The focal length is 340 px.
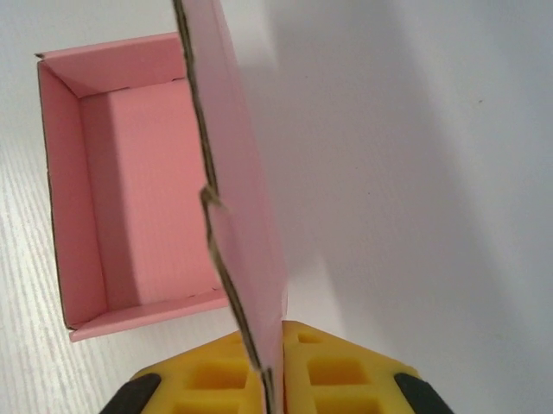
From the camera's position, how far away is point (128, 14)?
0.772ft

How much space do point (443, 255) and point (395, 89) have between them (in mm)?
120

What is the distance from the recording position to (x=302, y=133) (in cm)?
22.8

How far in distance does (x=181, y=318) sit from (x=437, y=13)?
28.4 cm

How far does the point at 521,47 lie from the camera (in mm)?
253

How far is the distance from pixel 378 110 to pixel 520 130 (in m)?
0.105

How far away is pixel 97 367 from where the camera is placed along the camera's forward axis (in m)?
0.190

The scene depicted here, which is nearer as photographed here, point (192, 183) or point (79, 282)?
point (79, 282)

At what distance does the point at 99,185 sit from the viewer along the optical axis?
21.1 centimetres

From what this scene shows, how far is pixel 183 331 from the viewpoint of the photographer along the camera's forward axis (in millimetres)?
199

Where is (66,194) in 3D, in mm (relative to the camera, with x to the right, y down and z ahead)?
(-118, -7, 187)

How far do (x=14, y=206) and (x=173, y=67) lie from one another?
130 millimetres

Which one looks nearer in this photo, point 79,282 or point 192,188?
point 79,282

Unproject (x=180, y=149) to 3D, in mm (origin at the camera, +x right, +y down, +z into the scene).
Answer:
(-64, -37, 219)

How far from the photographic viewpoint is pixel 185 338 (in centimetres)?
19.8

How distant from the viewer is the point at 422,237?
8.70 inches

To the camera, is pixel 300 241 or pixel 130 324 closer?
pixel 130 324
